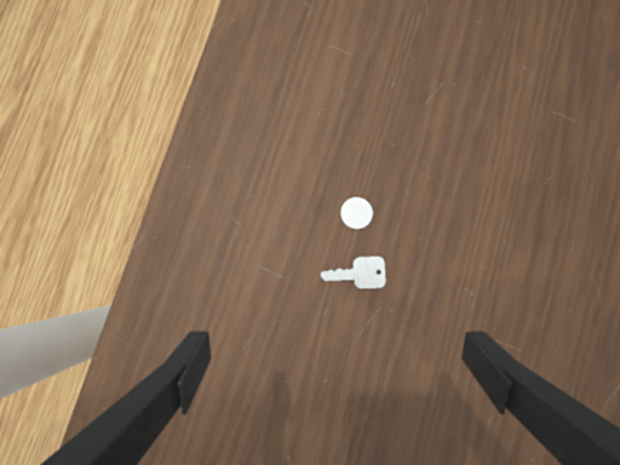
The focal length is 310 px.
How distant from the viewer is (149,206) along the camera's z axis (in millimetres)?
226

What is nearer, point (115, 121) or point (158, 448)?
point (158, 448)

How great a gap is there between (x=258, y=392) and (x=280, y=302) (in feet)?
0.206

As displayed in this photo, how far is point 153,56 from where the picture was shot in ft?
3.304

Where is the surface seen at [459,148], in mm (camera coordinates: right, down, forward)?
(111, -62, 233)

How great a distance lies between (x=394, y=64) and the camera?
0.782ft

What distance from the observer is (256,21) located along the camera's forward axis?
9.46 inches

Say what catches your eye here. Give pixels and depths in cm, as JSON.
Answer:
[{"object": "key", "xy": [361, 273], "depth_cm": 22.0}, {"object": "coin", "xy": [356, 213], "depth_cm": 22.5}]

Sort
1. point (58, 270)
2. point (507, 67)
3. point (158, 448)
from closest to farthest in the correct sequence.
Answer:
1. point (158, 448)
2. point (507, 67)
3. point (58, 270)

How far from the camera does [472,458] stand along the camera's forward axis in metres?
0.213

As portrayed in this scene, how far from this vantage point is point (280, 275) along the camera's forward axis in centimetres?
22.3

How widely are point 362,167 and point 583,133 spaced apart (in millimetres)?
168

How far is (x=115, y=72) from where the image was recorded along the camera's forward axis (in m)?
1.001

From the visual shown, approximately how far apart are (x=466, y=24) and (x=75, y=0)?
4.323ft

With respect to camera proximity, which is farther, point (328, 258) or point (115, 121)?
point (115, 121)

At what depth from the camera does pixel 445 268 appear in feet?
0.737

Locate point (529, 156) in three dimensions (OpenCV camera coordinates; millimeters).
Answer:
(163, -56, 233)

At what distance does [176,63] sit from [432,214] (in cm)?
107.2
